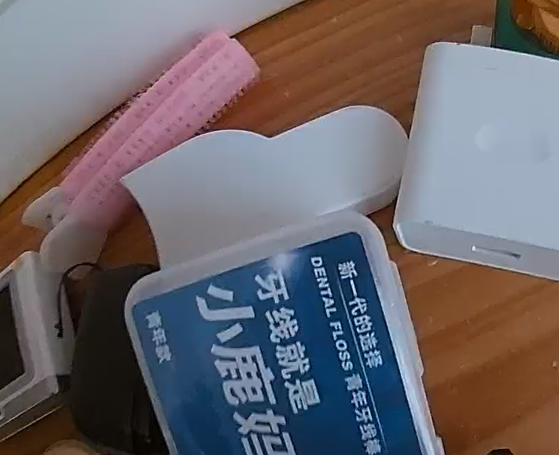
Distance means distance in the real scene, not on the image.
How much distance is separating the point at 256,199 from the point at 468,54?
7.0cm

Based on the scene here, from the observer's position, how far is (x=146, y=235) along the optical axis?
166 mm

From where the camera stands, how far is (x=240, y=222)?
0.129m

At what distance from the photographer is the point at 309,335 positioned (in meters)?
0.087

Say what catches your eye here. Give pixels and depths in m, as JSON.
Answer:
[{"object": "blue-labelled dental floss box", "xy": [297, 404], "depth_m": 0.086}, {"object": "pink hair roller", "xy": [169, 119], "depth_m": 0.153}, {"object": "white charger block", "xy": [507, 156], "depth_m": 0.101}, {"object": "long white bin", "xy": [176, 13], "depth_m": 0.155}, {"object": "black pouch", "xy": [109, 359], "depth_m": 0.130}]

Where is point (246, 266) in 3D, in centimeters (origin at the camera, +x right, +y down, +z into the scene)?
(-0.7, 0.8, 9.2)

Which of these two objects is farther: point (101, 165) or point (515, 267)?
point (101, 165)

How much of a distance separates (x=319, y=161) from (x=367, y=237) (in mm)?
46

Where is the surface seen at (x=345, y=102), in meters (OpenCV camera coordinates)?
(0.021, -0.043, 0.154)

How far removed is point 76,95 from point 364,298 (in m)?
0.147

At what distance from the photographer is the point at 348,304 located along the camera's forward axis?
8.7 cm

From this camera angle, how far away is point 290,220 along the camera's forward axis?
125 millimetres

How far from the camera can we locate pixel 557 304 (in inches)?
4.48

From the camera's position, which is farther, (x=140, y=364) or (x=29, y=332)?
(x=29, y=332)

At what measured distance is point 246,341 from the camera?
3.54 inches

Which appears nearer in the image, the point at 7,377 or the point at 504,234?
the point at 504,234

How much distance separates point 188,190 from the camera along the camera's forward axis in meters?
0.137

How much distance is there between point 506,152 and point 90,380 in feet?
0.439
